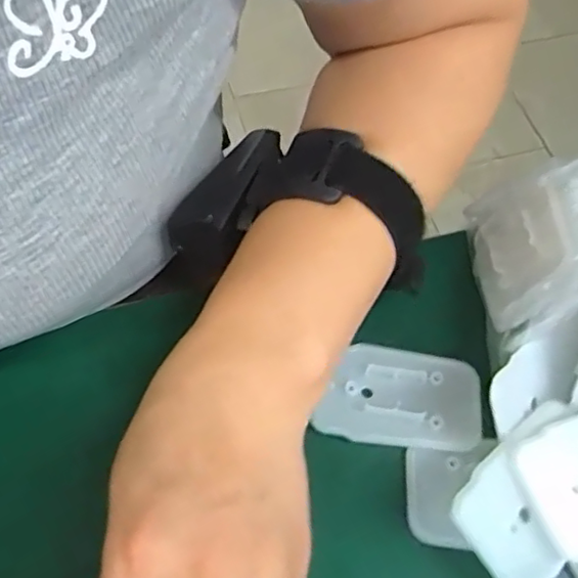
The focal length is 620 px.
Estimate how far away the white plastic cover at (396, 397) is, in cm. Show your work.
Edge pixels: (315, 409), (482, 437)
Actual size ≈ 7.2 cm
Size in the image = √((482 − 315)² + (437 − 409)²) = 169 px
Distance = focal length × actual size ÷ size in the image = 620 × 7.2 ÷ 169 = 26.4 cm
